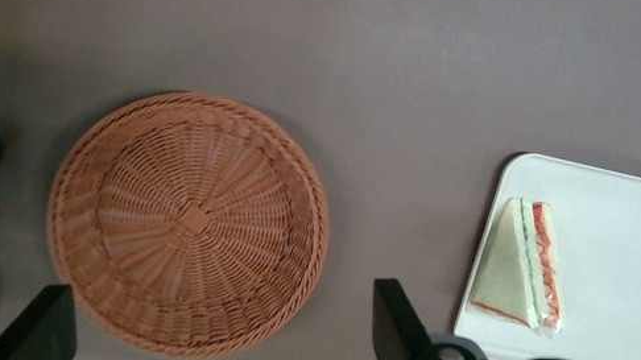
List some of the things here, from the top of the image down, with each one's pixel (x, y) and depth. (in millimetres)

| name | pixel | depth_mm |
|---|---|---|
| round wicker basket | [183, 224] | 575 |
| wrapped sandwich | [515, 278] | 597 |

